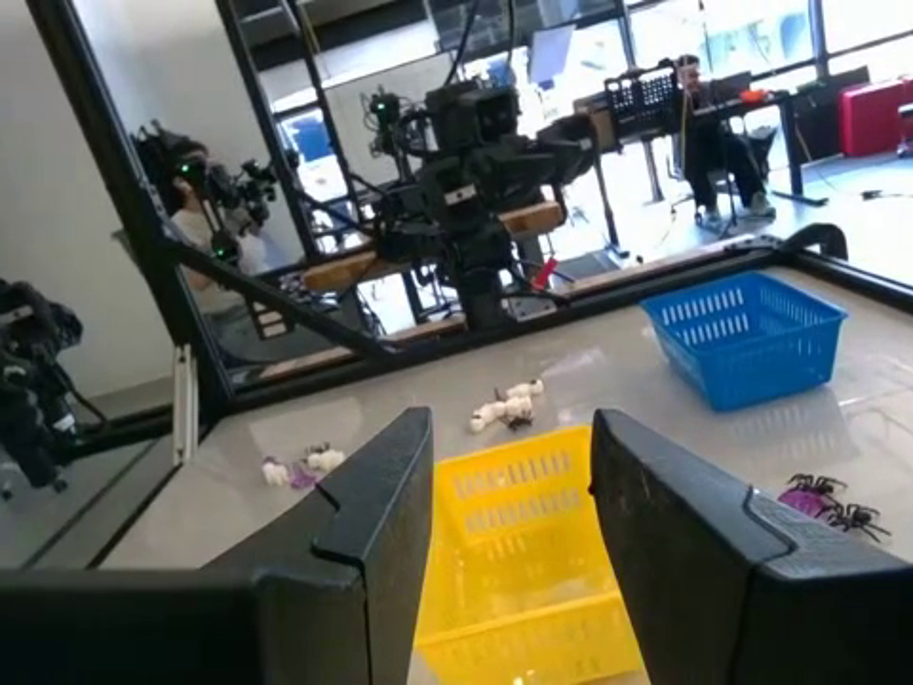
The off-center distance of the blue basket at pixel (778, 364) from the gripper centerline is 8.4 in right.
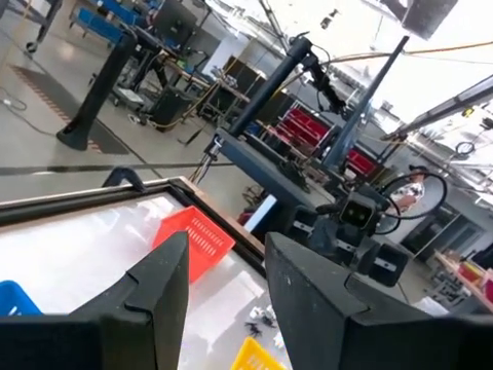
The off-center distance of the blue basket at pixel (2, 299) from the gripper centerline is 6.8 in left.
